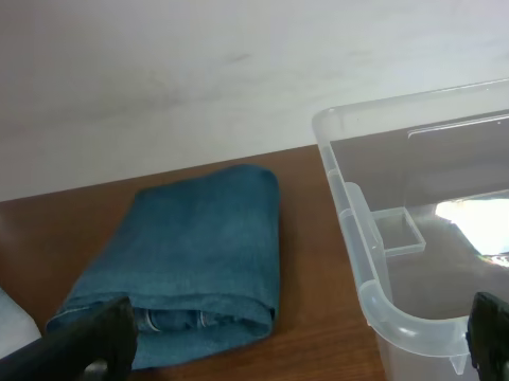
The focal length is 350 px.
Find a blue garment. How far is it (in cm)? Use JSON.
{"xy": [188, 259], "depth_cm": 31.7}
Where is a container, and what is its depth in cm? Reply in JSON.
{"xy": [485, 173], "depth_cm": 39.2}
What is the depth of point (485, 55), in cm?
57.7
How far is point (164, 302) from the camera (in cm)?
28.4
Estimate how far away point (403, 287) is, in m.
0.311
